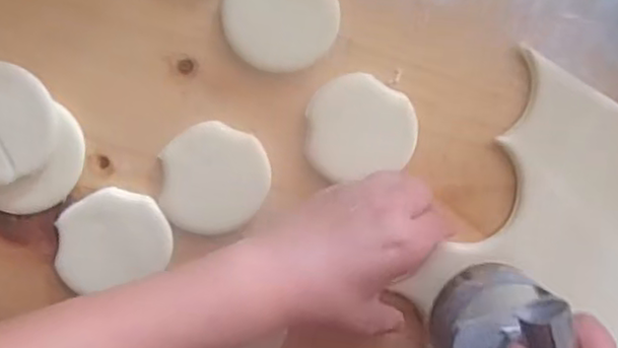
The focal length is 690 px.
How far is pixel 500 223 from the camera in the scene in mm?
471

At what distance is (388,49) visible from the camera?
45.0 cm

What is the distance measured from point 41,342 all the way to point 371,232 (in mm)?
181

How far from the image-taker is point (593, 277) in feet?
1.593

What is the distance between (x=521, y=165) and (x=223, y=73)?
0.206 m

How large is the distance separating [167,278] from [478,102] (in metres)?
0.239

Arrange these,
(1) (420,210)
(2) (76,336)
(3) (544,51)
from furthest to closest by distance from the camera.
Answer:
1. (3) (544,51)
2. (1) (420,210)
3. (2) (76,336)

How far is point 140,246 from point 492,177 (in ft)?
0.774

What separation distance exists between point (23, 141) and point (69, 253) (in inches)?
2.93

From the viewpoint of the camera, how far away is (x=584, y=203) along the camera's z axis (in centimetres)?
47.3

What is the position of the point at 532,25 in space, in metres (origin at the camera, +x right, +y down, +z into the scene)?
(0.149, -0.099, 0.461)

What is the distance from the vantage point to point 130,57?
42.9 centimetres

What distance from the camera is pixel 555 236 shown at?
0.476 meters

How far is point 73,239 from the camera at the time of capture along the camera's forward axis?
42.5 centimetres

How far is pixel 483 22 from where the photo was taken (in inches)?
17.99

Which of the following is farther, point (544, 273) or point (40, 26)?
point (544, 273)

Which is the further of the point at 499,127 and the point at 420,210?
the point at 499,127

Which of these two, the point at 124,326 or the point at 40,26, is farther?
the point at 40,26

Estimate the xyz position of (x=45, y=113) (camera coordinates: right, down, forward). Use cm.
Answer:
(-15.8, -3.7, 40.7)

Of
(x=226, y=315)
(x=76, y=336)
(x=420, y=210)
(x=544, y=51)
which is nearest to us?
(x=76, y=336)

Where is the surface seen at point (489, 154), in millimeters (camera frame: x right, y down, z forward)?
(121, -13, 466)

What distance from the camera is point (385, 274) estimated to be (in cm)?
38.9

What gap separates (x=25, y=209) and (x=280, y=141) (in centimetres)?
16.3
